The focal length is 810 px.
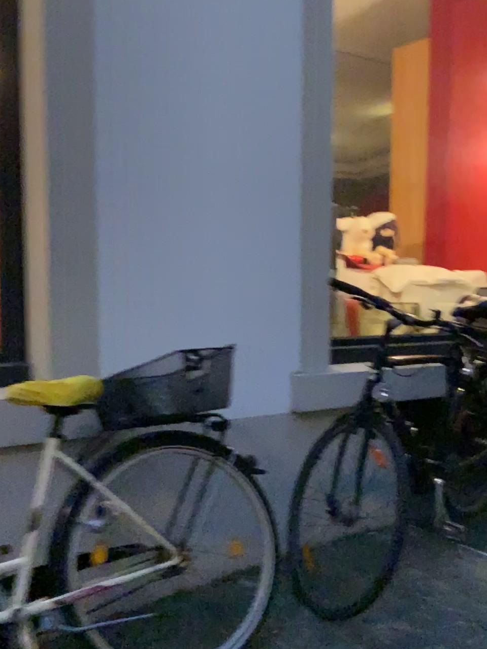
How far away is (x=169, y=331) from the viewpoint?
2790mm

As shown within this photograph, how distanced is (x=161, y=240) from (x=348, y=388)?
3.22 feet

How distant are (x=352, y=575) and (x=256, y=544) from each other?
0.37m

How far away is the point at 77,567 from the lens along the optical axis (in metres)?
2.37

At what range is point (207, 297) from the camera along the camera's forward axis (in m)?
2.88

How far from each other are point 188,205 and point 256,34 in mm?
695

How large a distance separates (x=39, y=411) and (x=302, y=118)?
1.44 metres

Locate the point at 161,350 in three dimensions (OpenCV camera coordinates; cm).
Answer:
(-28, 9, 275)

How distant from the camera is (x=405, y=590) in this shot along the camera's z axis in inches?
110

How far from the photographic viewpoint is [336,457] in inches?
123

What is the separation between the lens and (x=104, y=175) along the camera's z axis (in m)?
2.63

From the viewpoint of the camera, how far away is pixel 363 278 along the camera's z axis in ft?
13.9

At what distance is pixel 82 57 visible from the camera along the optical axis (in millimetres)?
2568

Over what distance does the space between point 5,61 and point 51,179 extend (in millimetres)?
364

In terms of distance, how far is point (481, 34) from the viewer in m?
4.73

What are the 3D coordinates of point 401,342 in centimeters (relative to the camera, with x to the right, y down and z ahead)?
(64, 8, 326)

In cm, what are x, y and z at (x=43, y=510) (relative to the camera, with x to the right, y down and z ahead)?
(-62, 58, 250)

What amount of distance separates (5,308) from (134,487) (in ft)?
2.61
